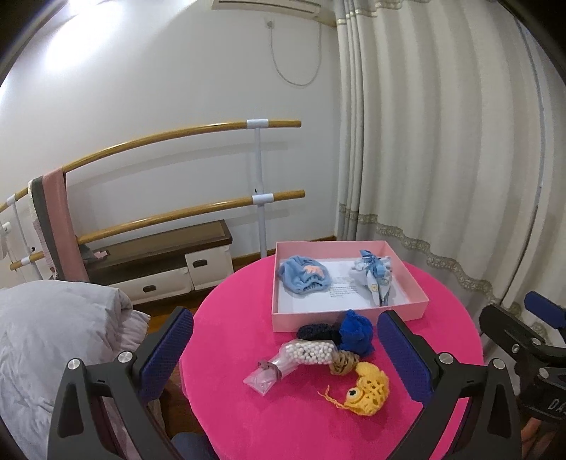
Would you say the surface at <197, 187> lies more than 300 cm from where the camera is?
No
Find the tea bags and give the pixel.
Not visible
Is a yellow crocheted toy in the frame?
Yes
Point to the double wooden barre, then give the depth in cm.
<184, 132>, 100 cm
